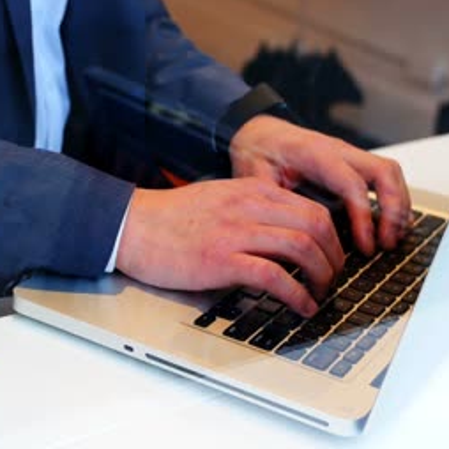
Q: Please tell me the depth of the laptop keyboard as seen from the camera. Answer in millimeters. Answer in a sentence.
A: I'd estimate 1117 millimeters.
